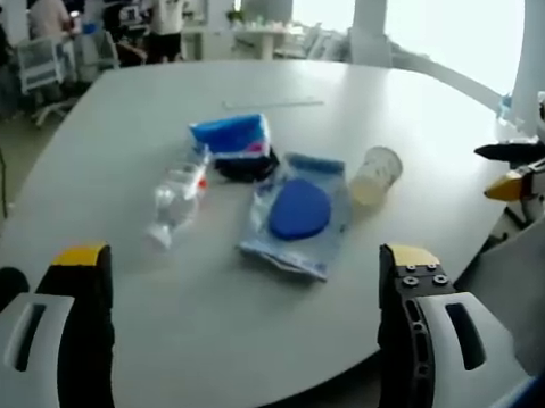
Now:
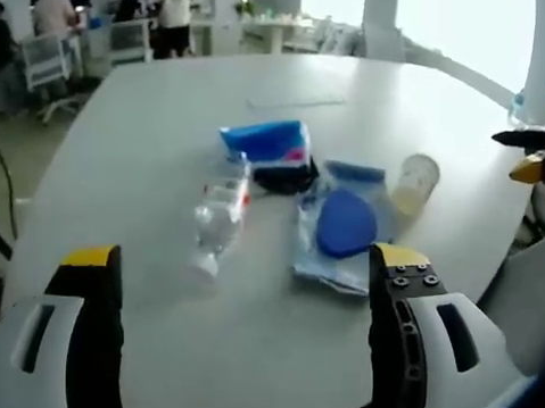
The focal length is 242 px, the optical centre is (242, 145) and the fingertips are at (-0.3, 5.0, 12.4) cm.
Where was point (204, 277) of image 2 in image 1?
[158, 247]
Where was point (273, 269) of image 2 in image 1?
[223, 245]
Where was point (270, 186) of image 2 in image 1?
[231, 175]
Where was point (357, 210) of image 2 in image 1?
[314, 199]
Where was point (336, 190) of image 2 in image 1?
[293, 179]
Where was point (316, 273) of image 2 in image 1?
[260, 249]
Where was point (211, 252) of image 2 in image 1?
[165, 225]
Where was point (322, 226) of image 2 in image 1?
[275, 211]
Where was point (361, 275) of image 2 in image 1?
[308, 256]
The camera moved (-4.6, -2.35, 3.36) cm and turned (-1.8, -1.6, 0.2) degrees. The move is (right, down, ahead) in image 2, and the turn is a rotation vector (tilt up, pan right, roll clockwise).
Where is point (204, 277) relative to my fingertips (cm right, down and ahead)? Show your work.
Same point in image 1: (158, 247)
Lens distortion: too large to triangulate
Depth by eye ≈ 19.6 cm
Right of the camera ≈ -3.5 cm
Down from the camera ≈ 12.2 cm
Offset = (right, down, depth) - fingertips = (-3.5, 12.2, 19.6) - (-0.3, 5.0, 12.4) = (-3.2, 7.2, 7.2) cm
Between the fingers? no
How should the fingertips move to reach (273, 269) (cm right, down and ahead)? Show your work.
Same point in image 1: (223, 245)
Lens distortion: too large to triangulate
Depth by eye ≈ 22.8 cm
Right of the camera ≈ 3.2 cm
Down from the camera ≈ 13.1 cm
Offset = (right, down, depth) - fingertips = (3.2, 13.1, 22.8) - (-0.3, 5.0, 12.4) = (3.5, 8.1, 10.4) cm
Between the fingers? no
